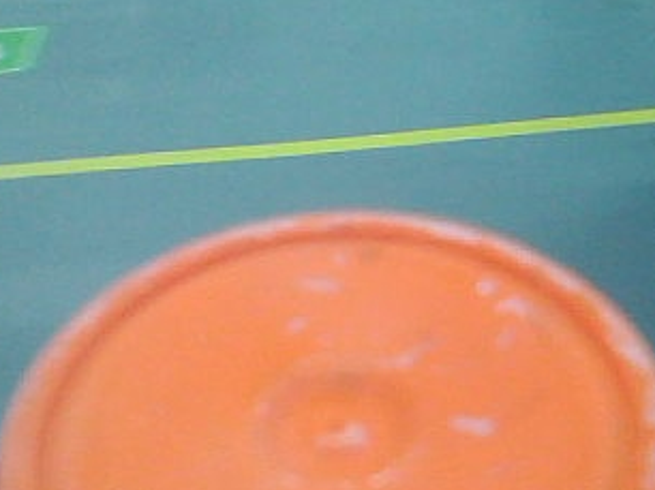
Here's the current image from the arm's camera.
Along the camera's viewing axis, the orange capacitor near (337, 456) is 0.077 metres out.
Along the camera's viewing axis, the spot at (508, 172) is 2.047 metres out.
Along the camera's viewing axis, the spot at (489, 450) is 0.076 metres out.
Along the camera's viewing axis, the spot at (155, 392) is 0.082 metres out.
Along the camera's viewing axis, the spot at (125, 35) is 2.708 metres out.
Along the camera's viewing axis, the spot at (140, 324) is 0.086 metres out.
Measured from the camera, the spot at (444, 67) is 2.461 metres away.
